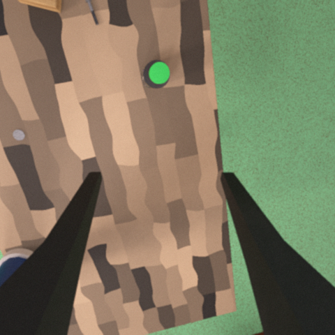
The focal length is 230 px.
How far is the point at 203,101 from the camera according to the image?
483 mm

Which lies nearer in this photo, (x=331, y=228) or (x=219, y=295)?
(x=219, y=295)

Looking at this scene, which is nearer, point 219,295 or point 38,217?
point 38,217

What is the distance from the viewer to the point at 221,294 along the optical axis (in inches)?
26.41

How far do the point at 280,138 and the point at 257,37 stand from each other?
0.649m

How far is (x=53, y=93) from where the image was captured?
43.1 cm

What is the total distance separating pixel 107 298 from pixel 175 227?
27.1 centimetres

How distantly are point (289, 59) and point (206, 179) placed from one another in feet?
4.230

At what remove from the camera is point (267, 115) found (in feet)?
4.986

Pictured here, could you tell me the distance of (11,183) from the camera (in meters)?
0.471

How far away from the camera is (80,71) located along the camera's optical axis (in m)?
0.427

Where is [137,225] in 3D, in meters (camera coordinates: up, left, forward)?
(-0.141, 0.074, 0.553)

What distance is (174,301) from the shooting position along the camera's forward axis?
0.651 metres

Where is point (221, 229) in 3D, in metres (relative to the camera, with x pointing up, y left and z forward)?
(-0.159, -0.137, 0.596)

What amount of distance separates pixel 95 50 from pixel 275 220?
1.807m

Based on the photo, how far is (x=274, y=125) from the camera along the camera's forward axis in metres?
1.551
